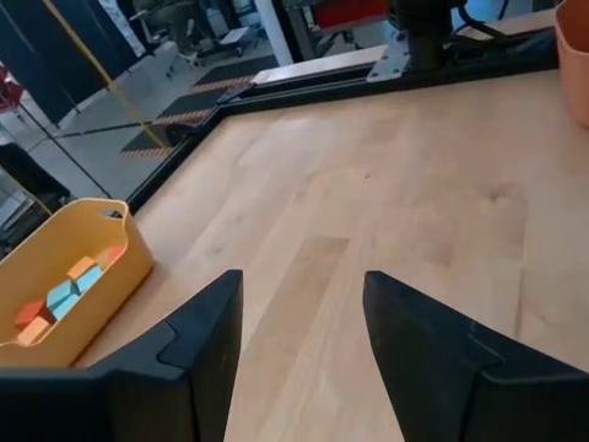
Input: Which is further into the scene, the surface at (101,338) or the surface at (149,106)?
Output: surface at (149,106)
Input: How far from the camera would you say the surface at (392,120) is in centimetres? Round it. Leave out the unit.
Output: 52
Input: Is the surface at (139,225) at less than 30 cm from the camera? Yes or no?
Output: no
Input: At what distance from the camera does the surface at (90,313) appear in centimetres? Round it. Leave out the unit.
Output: 39
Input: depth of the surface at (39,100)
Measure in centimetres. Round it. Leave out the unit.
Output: 447
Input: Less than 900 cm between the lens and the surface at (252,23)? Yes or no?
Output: yes
